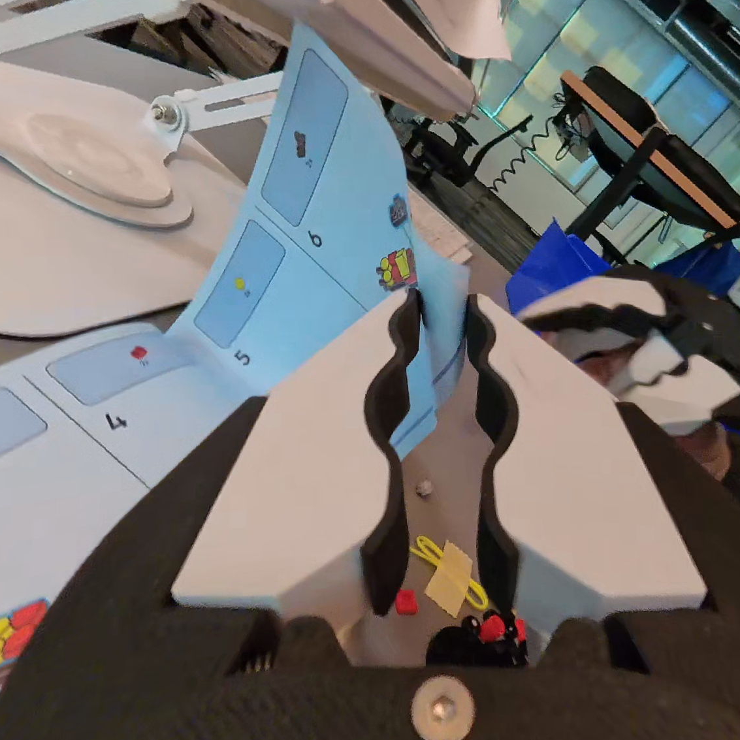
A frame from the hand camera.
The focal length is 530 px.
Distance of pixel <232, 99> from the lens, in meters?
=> 0.316 m
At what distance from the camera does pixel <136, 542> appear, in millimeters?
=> 76 mm
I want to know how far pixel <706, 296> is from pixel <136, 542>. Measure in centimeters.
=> 29.5 cm
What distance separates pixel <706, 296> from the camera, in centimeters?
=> 26.5 cm
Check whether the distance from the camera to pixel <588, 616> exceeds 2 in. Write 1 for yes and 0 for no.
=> 1
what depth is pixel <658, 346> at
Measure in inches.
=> 10.1 in
